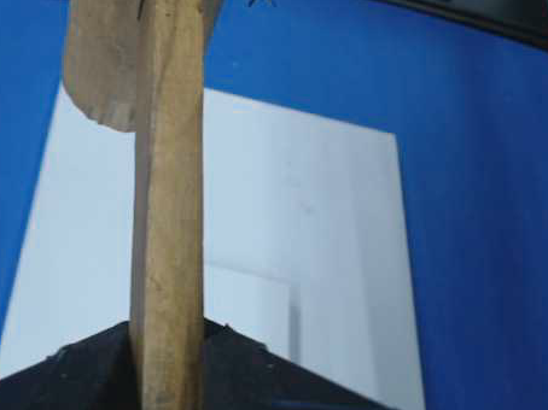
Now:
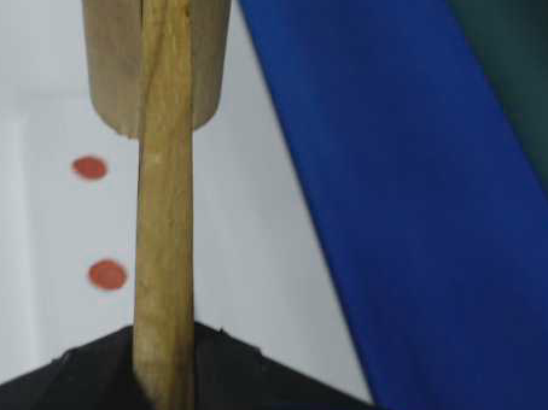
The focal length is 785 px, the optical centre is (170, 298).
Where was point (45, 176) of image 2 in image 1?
hidden
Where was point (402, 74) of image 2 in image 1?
[541, 292]
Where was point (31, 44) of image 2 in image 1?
hidden
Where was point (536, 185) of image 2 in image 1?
out of view
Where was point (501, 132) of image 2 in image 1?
out of view
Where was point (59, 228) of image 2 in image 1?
hidden
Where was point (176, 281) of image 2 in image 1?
moved
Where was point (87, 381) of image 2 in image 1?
on the gripper
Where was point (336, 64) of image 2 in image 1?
[478, 267]
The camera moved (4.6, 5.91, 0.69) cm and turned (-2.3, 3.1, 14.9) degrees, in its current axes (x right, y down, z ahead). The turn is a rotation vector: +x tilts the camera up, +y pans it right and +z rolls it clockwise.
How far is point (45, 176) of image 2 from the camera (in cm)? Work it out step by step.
Same point in image 1: hidden, so can't triangulate
Depth ≈ 38.5 cm
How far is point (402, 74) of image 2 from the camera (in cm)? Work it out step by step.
Same point in image 1: (541, 292)
Lens distortion: small
Corrected for the turn = (541, 292) rotated by (2.3, -3.1, -14.9) degrees = (474, 173)
Parallax in y = 173 - 74 = 99 px
Pixels from centre = 173 - 298 = -125 px
Depth = (focal length * move down - pixels from centre * move ahead) / parallax = (785 * 5.91 - (-125) * 0.69) / 99 = (4639.35 - (-86.25)) / 99 = 4725.6 / 99 = 47.7 cm
